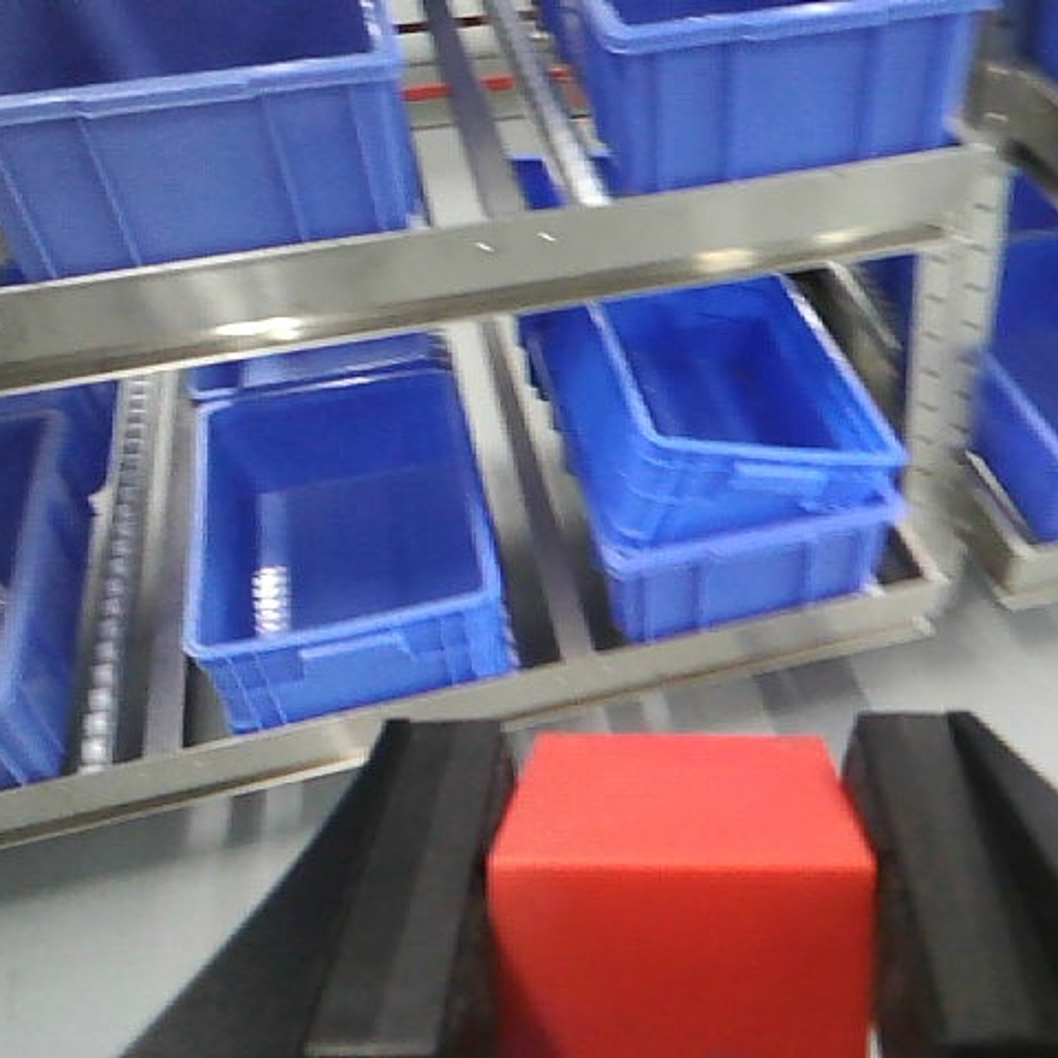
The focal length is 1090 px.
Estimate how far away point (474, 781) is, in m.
0.105
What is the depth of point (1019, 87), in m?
1.195
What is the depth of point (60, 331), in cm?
91.5
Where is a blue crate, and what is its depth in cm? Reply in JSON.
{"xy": [344, 486], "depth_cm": 149.6}
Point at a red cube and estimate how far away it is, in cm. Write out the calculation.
Location: (682, 880)
Edge pixels: (490, 897), (873, 897)
Size in the image = 873 - 490 = 383 px
Physical size ≈ 3.3 cm
Depth = focal length × physical size / size in the image = 1090 × 3.3 / 383 = 9.4 cm
